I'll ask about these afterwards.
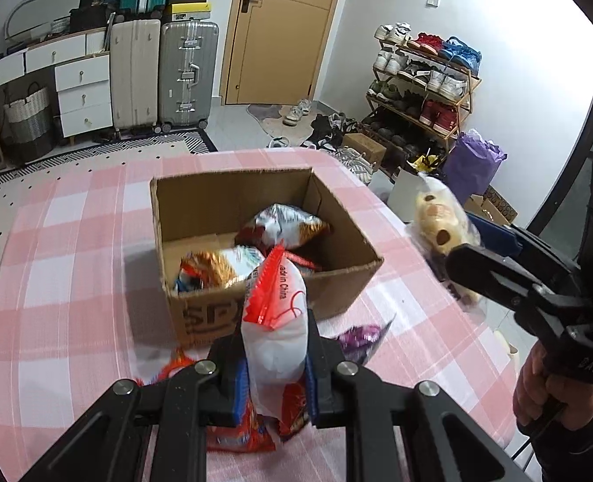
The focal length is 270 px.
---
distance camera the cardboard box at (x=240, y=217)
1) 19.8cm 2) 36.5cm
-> 2) 36.5cm
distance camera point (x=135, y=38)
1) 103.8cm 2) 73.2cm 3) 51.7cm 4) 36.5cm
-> 1) 103.8cm
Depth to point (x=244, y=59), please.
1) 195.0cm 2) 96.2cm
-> 1) 195.0cm
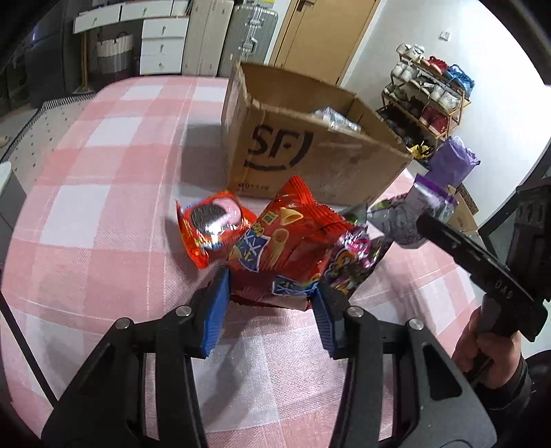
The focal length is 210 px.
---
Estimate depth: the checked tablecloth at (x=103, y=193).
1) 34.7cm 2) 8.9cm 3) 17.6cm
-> 3) 17.6cm
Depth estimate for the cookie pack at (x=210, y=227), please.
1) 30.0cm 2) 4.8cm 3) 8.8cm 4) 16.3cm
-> 4) 16.3cm
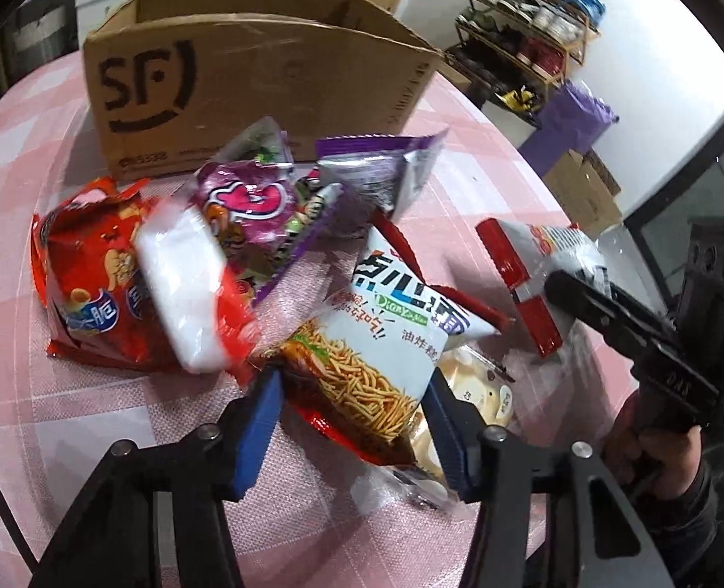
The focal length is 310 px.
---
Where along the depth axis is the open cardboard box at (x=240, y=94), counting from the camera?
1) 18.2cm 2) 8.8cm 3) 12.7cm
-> 3) 12.7cm
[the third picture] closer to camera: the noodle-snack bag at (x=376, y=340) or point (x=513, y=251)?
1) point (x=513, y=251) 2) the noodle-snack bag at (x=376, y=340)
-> 2) the noodle-snack bag at (x=376, y=340)
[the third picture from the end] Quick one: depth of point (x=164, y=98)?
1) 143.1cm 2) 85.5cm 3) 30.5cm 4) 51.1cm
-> 1) 143.1cm
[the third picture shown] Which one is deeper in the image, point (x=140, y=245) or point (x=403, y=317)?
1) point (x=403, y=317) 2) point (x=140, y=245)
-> 1) point (x=403, y=317)
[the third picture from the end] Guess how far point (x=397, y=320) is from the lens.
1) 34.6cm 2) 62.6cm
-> 1) 34.6cm
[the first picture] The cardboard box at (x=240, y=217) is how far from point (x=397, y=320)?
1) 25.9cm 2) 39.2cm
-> 1) 25.9cm
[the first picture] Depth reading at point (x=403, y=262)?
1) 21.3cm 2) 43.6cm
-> 2) 43.6cm
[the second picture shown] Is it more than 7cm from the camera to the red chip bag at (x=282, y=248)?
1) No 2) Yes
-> 2) Yes
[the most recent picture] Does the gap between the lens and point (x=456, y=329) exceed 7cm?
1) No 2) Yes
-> 2) Yes
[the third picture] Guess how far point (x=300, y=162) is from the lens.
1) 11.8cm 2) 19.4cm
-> 2) 19.4cm
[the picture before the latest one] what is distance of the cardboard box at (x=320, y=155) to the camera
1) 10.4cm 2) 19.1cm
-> 2) 19.1cm
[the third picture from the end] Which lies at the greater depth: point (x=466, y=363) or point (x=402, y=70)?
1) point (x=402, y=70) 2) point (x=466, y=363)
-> 1) point (x=402, y=70)
